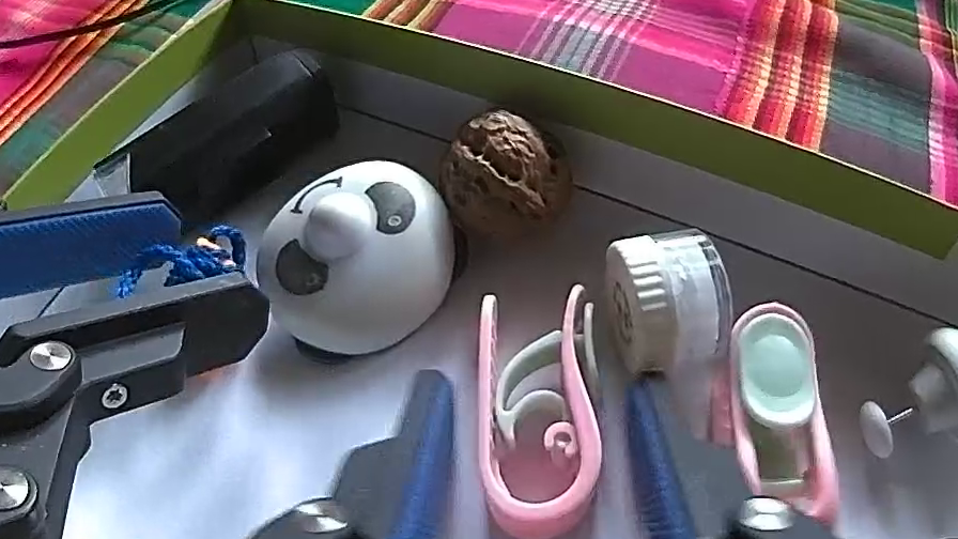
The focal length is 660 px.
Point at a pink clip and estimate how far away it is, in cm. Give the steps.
Location: (541, 490)
Opposite edges: (477, 418), (595, 410)
Size in the image = sqrt((595 - 477)^2 + (418 - 410)^2) = 118 px
Real size ≈ 2.1 cm
Depth = focal length * real size / size in the image = 660 * 2.1 / 118 = 11.7 cm
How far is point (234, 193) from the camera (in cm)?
15.5
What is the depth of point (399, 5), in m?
0.223
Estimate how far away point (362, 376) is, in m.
0.135
